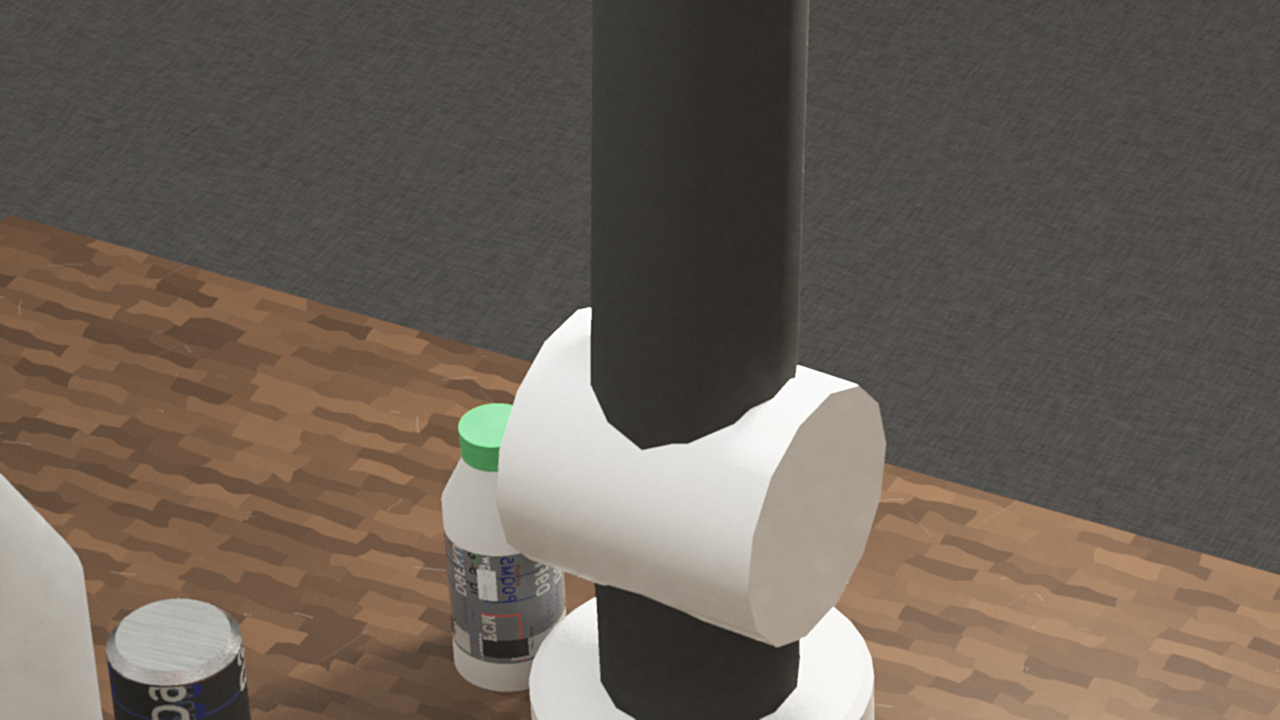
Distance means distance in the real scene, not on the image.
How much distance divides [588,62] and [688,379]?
83.40 inches

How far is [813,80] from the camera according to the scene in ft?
13.434

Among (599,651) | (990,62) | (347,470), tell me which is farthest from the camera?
(990,62)

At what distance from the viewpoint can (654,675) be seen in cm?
211.1

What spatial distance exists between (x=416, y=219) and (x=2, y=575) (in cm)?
210.3

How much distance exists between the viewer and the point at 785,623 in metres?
2.074

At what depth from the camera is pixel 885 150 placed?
4.010 m

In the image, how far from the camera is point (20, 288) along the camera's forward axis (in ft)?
8.090

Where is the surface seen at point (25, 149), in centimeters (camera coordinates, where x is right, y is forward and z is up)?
(-47.9, 406.1, 16.4)

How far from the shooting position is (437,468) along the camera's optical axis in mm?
2336

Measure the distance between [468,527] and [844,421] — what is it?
0.184m

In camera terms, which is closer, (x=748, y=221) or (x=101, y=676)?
(x=748, y=221)

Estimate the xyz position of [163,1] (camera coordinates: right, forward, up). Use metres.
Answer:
(-0.387, 4.231, 0.291)

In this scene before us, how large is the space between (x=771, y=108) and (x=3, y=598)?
1.148 feet

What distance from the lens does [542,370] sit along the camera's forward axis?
2078 mm

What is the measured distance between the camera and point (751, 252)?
2.005 meters

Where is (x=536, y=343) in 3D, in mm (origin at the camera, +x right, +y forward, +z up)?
(-76, 3820, 12)

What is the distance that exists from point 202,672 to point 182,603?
0.138ft

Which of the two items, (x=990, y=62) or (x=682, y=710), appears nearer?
(x=682, y=710)

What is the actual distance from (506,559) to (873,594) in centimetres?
17.9

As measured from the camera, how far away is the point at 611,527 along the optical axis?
2.060m

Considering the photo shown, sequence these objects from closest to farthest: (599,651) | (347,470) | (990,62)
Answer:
(599,651)
(347,470)
(990,62)
